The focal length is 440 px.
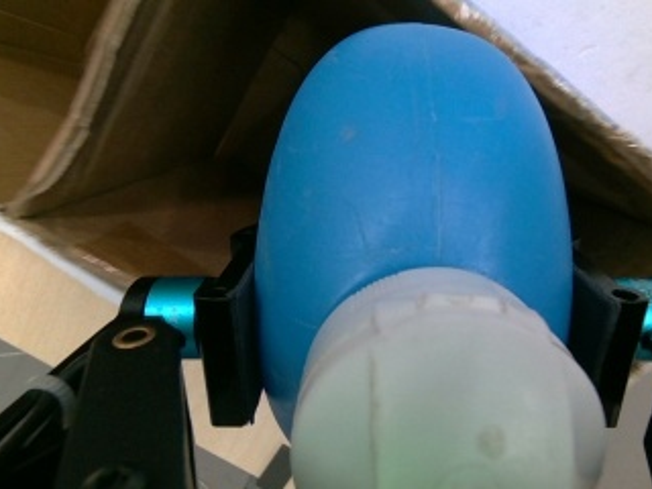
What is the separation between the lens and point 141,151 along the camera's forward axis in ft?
0.489

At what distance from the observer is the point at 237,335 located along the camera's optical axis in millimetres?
84

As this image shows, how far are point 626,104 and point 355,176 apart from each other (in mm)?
239

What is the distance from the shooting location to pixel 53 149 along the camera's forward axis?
0.345 ft

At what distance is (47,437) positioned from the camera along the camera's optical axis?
71 mm

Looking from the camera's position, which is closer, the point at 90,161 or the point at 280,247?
the point at 280,247

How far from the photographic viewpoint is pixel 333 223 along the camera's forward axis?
8.0 centimetres

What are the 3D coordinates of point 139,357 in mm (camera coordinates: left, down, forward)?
(29, 18, 71)

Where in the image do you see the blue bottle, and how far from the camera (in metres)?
[414,192], 0.076 metres

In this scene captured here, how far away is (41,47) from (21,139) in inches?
4.61

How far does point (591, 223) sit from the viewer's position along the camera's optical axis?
6.26 inches

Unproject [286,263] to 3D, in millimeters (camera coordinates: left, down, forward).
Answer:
(7, 4, 85)

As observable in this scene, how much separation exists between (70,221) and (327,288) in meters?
0.078

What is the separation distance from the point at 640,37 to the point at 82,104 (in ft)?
0.892

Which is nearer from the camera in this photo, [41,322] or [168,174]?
[168,174]

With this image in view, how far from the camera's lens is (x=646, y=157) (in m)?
0.093

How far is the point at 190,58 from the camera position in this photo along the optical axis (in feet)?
0.479

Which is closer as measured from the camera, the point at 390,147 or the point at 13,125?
the point at 390,147
